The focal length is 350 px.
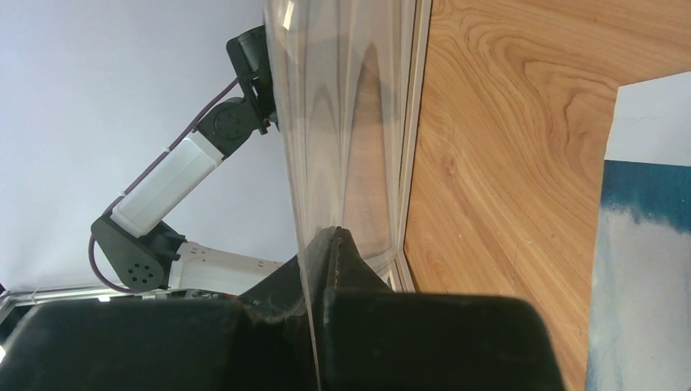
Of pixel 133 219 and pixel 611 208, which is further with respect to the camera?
pixel 133 219

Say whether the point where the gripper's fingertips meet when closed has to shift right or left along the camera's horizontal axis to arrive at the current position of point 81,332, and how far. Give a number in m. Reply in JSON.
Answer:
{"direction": "left", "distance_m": 0.018}

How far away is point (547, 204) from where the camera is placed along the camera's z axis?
0.562ft

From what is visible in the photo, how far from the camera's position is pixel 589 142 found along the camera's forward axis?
0.143 metres

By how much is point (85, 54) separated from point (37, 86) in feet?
0.390

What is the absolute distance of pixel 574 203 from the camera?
6.08 inches

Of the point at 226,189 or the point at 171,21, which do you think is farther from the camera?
the point at 226,189

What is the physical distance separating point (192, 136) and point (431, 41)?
315 mm

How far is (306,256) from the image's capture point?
0.106 m

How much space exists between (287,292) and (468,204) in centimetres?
20.9

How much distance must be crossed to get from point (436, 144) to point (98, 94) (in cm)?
66.7

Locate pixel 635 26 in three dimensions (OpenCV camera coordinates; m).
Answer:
(0.102, -0.058, 0.121)

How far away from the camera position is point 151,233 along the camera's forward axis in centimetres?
52.1

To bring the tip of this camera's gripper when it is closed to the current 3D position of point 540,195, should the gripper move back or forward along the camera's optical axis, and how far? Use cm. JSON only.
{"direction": "forward", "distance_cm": 2.7}

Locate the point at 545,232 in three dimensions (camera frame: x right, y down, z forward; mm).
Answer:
(102, 20, 175)

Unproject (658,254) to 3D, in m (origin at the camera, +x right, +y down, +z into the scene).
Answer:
(0.101, 0.020, 0.110)

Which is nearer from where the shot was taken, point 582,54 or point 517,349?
point 517,349

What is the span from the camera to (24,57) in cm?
61.3

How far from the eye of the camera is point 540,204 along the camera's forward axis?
177 mm

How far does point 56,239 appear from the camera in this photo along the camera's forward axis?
83.6 centimetres

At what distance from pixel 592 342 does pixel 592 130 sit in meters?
0.087

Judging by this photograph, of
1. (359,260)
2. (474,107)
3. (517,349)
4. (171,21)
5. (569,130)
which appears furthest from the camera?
(171,21)

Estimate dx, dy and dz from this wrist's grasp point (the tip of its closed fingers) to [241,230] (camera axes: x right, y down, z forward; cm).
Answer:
(-24.8, 7.7, 73.8)

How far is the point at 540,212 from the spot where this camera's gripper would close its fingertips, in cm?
11.1

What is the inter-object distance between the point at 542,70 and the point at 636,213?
84 millimetres

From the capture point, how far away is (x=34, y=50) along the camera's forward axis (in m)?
0.609

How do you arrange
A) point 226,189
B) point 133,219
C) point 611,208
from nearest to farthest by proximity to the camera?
point 611,208 < point 133,219 < point 226,189
